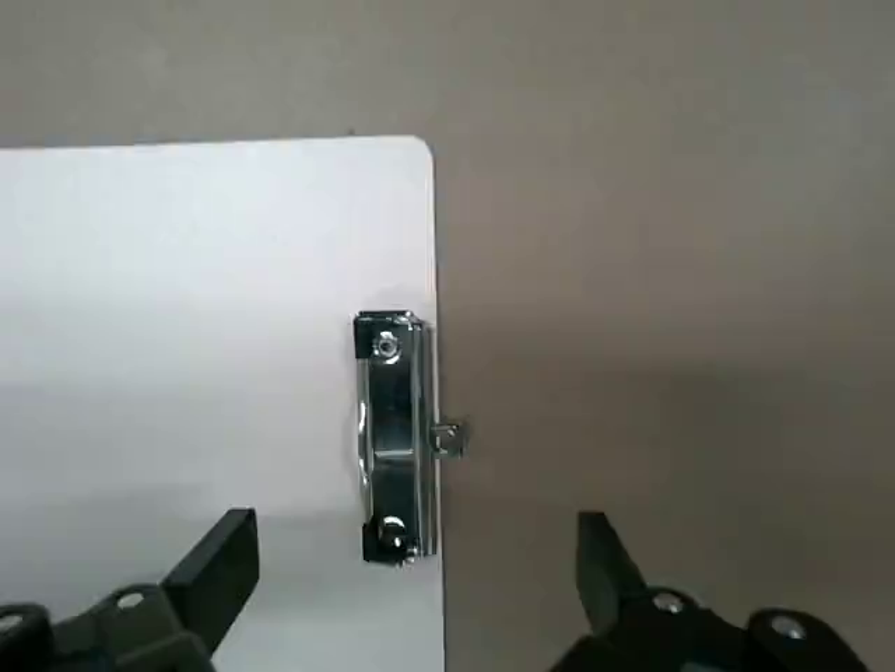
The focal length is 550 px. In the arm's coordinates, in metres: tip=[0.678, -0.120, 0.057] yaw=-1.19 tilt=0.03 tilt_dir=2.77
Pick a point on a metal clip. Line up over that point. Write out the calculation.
Metal clip: pixel (402, 434)
Where the gripper would land: (432, 458)
Error right in the image ≈ -0.011 m
Error up in the image ≈ 0.011 m
Image right, in the arm's axes = (cos(yaw), sin(yaw)) = (cos(-1.19), sin(-1.19)) = (0.372, -0.928)
Image up, in the arm's axes = (-sin(yaw), cos(yaw)) = (0.928, 0.372)
Move = error right * image right + error up * image up = -0.011 * (0.372, -0.928) + 0.011 * (0.928, 0.372) = (0.006, 0.014) m
Target = tip + move = (0.678, -0.120) + (0.006, 0.014) = (0.684, -0.106) m
Length of the move = sqrt(0.006^2 + 0.014^2) = 0.015 m
Lined up before the move (within 0.02 m)? 0.015 < 0.02, so yes
